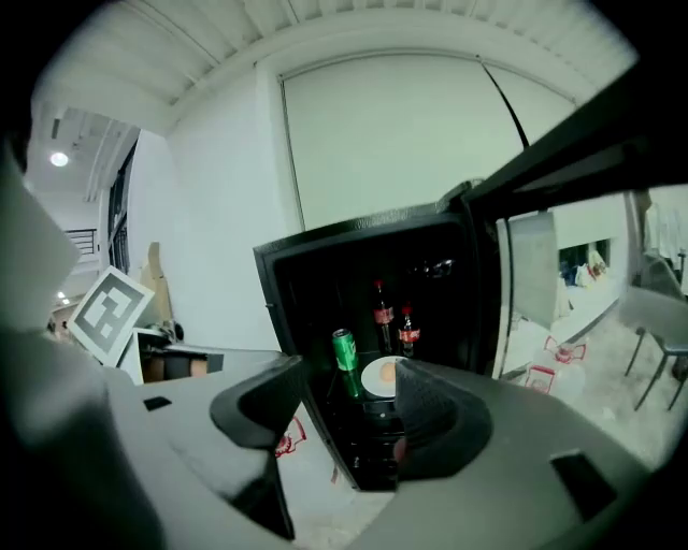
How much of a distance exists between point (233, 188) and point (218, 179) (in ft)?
0.573

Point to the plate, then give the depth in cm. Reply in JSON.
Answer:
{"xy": [378, 376], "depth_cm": 38.8}

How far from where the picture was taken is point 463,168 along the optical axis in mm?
734

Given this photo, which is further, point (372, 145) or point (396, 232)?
point (372, 145)

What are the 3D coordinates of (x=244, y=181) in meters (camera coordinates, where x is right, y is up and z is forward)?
(-0.574, 0.548, 0.736)

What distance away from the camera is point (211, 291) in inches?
34.20

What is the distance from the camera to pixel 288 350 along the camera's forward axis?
0.289m

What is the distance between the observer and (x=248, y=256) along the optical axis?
79.2cm

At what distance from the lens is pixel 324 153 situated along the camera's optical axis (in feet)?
2.667

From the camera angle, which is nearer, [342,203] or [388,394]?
[388,394]

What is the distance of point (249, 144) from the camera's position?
0.700 metres

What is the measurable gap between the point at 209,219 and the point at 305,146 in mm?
754

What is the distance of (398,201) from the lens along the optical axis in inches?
31.99

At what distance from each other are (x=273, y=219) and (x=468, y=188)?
79.6cm

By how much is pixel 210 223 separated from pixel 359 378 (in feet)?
3.790

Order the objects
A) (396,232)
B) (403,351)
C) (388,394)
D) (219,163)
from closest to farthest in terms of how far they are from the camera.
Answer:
(396,232), (388,394), (403,351), (219,163)

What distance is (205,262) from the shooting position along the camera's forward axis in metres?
0.847

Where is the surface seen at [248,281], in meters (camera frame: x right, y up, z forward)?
(-0.542, -0.016, 0.814)
